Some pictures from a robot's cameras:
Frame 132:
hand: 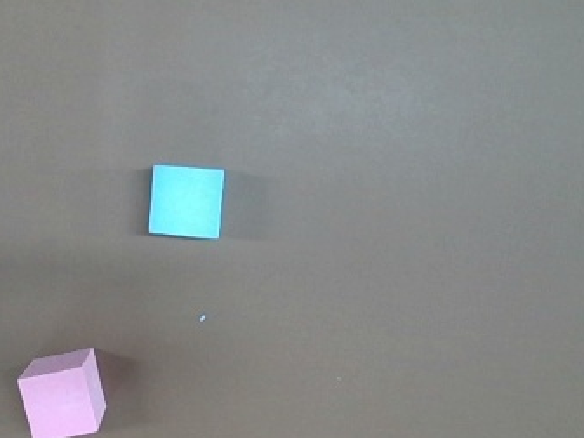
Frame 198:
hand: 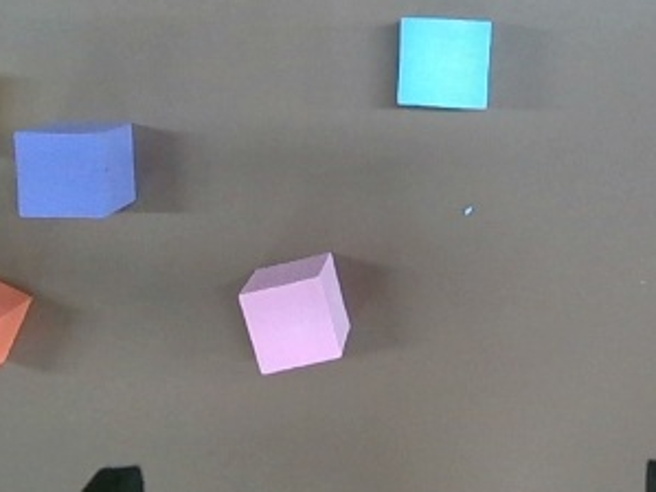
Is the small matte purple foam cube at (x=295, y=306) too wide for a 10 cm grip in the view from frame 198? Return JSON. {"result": false}
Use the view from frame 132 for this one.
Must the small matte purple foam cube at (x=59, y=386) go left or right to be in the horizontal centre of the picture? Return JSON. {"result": "right"}
